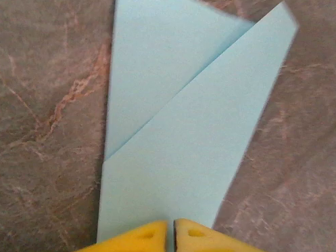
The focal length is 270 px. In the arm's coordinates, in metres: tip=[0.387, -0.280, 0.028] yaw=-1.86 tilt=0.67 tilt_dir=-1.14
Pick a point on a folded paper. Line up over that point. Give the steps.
Folded paper: at (185, 141)
Spot straight below the gripper: (159, 226)
Error right in the picture ≈ 0.007 m
Error up in the picture ≈ 0.032 m
Picture right, in the arm's axes = (cos(yaw), sin(yaw)) = (cos(-1.86), sin(-1.86)) = (-0.285, -0.958)
Picture up, in the arm's axes = (-sin(yaw), cos(yaw)) = (0.958, -0.285)
Move = error right × picture right + error up × picture up = 0.007 × (-0.285, -0.958) + 0.032 × (0.958, -0.285) = (0.029, -0.016) m
Goal = tip + move = (0.387, -0.280) + (0.029, -0.016) = (0.416, -0.296) m
Distance to move = √(0.029² + (-0.016)²) = 0.033 m
Lined up before the move (within 0.02 m)? 0.033 ≥ 0.02, so no
